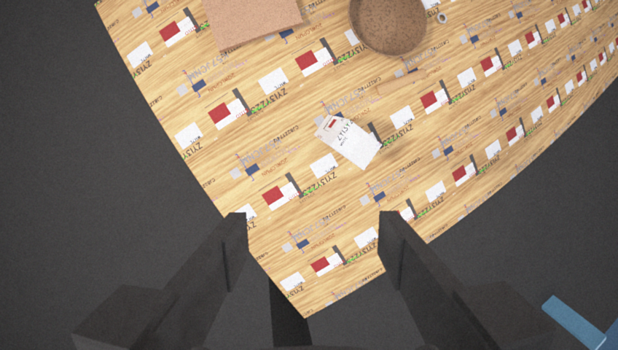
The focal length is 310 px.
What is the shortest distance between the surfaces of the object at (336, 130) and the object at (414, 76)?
7.5 cm
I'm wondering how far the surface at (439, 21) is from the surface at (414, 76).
11.5 cm
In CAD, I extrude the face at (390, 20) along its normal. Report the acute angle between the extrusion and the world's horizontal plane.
90°
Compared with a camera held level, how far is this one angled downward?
74°
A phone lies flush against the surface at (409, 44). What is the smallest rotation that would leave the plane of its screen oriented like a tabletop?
66°
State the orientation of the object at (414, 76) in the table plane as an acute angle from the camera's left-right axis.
23°
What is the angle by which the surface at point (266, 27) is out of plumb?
90°
